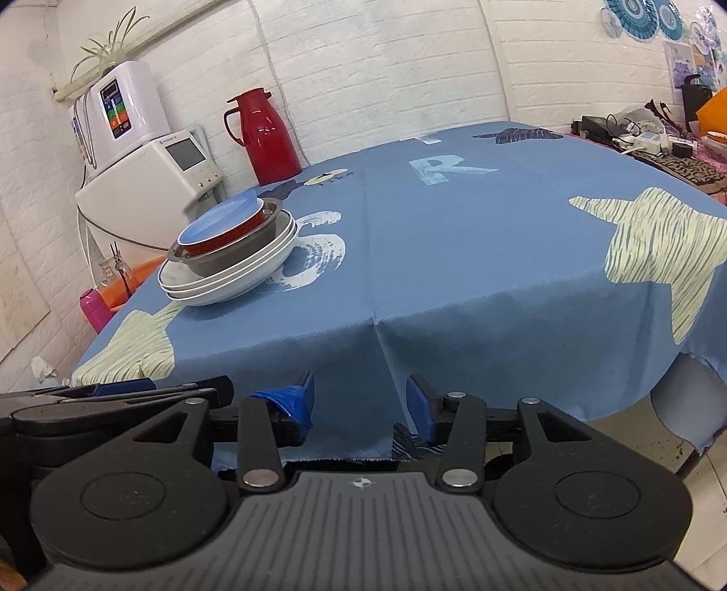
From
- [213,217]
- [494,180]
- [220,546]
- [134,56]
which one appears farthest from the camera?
[134,56]

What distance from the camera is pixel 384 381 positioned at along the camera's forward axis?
0.258 m

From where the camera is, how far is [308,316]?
10.82 inches

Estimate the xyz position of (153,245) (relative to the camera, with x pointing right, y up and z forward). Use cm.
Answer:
(-65.2, 15.6, 90.2)

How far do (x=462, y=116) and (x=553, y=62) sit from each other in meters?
0.402

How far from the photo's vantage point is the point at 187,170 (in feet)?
2.750

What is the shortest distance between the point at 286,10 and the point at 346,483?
1158 millimetres

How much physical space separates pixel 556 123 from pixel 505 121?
0.701 feet

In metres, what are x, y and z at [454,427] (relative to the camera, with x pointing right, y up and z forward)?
(0.022, -0.032, 0.077)

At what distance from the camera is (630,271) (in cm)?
20.6

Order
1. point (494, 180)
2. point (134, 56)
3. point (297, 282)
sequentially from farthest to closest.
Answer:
point (134, 56) > point (494, 180) > point (297, 282)

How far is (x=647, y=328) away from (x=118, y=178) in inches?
46.82

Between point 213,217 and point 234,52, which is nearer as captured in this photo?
point 213,217

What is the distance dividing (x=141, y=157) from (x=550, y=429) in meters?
1.046

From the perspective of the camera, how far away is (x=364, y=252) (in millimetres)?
347

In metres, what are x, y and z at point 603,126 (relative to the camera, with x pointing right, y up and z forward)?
(0.736, 0.519, 0.747)

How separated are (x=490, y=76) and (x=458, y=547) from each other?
3.765ft

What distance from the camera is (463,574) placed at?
0.111ft

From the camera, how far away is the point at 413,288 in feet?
0.870

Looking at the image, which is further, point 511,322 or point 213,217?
point 213,217

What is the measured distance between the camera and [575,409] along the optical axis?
10.00 inches

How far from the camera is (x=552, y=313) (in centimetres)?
22.4

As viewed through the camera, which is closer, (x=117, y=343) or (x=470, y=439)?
(x=470, y=439)
